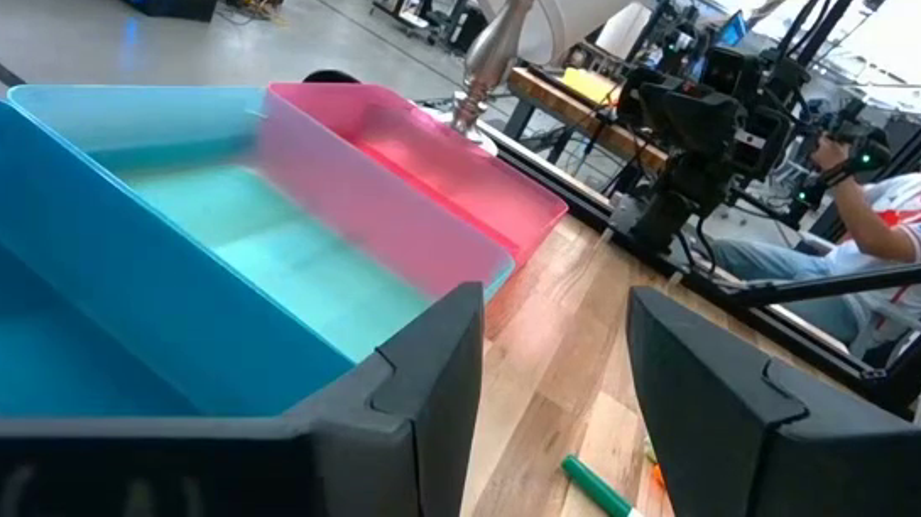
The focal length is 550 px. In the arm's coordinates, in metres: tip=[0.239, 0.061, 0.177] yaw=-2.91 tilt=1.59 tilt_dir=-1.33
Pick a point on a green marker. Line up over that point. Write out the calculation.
Green marker: at (588, 482)
Going straight down, the gripper lands: below the picture
Gap right in the picture ≈ 0.121 m
Gap up in the picture ≈ 0.160 m
Picture right, in the arm's axes = (cos(yaw), sin(yaw)) = (cos(-2.91), sin(-2.91)) = (-0.973, -0.230)
Picture up, in the arm's axes = (-sin(yaw), cos(yaw)) = (0.230, -0.973)
Move = gap right * picture right + gap up * picture up = 0.121 * (-0.973, -0.230) + 0.160 * (0.230, -0.973) = (-0.081, -0.184) m
Target = tip + move = (0.239, 0.061) + (-0.081, -0.184) = (0.158, -0.123) m
Distance to move = sqrt((-0.081)^2 + (-0.184)^2) = 0.201 m
Lined up to begin with (within 0.02 m)? 0.201 >= 0.02, so no
